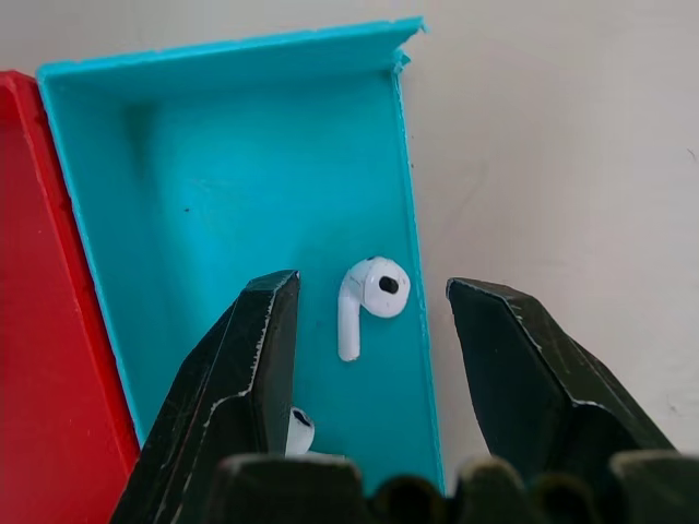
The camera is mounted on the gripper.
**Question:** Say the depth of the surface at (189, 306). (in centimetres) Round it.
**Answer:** 12 centimeters

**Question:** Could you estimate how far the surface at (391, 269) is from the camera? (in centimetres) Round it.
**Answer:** 11 centimeters

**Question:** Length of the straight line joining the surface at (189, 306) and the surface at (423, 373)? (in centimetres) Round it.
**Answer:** 7 centimeters

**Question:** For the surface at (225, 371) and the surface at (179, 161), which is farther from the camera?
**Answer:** the surface at (179, 161)

